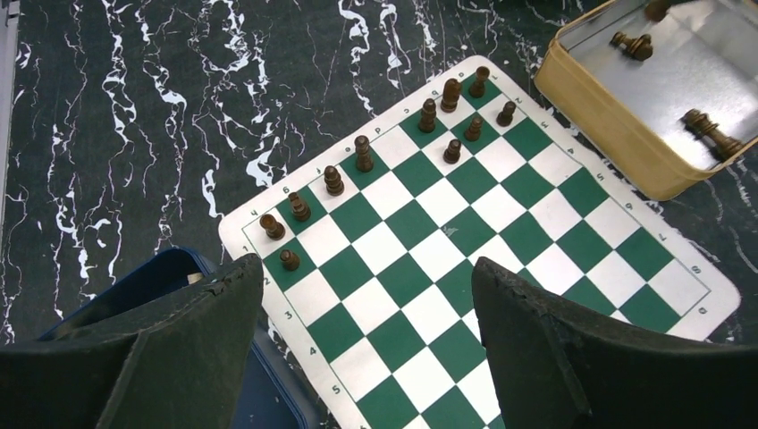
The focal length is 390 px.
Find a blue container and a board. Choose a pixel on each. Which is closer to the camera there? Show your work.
Blue container: pixel (170, 268), depth ≈ 31.9 cm
Board: pixel (442, 201), depth ≈ 36.3 cm
Depths: 31.9 < 36.3
Answer: blue container
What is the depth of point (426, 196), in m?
0.365
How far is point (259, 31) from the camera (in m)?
0.445
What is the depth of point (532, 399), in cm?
9.4
